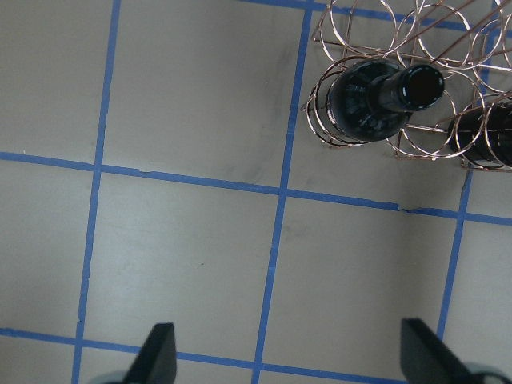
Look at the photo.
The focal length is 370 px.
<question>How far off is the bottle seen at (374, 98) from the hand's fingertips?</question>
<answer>Approximately 20.0 cm.</answer>
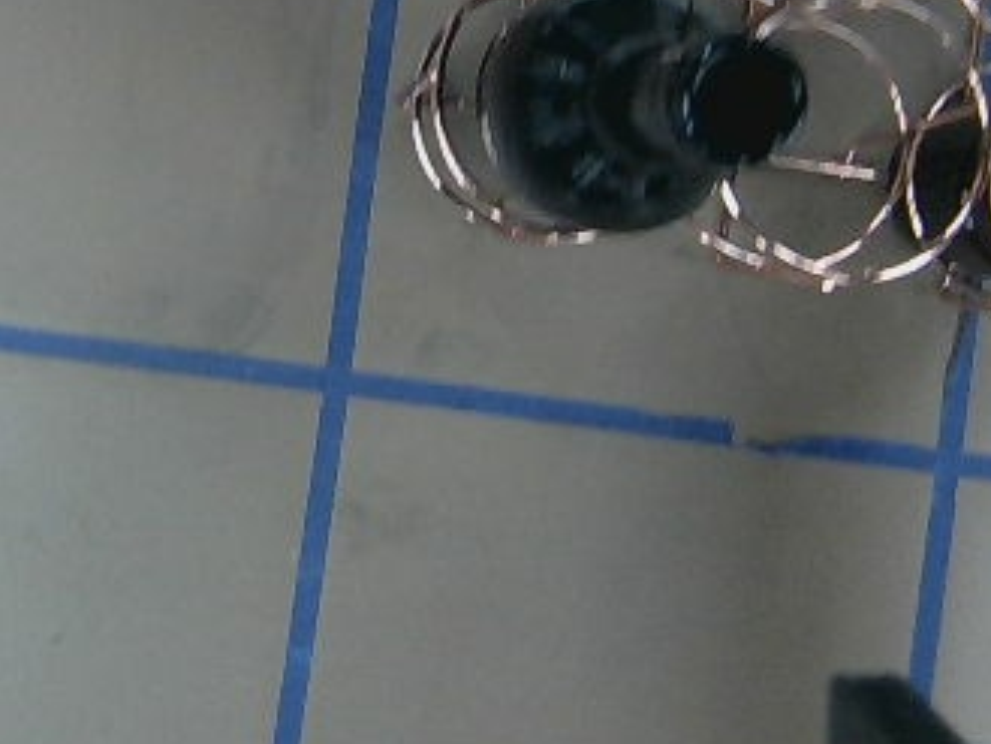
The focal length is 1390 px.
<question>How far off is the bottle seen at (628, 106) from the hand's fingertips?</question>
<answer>Approximately 20.8 cm.</answer>
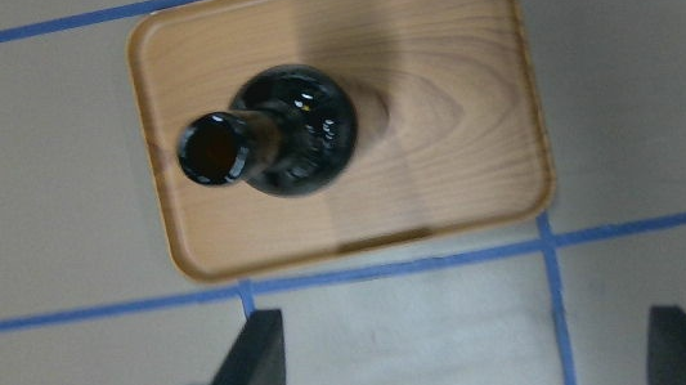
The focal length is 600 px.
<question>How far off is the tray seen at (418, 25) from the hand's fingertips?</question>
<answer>Approximately 33.2 cm.</answer>
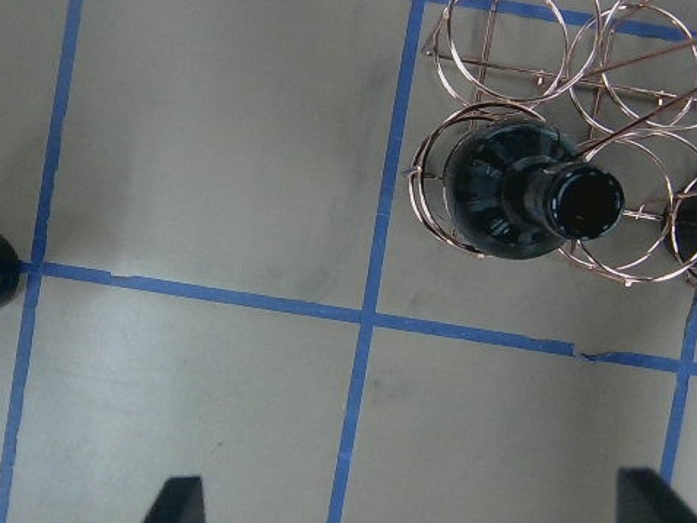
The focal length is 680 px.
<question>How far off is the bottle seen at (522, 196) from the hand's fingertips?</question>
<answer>Approximately 16.6 cm.</answer>
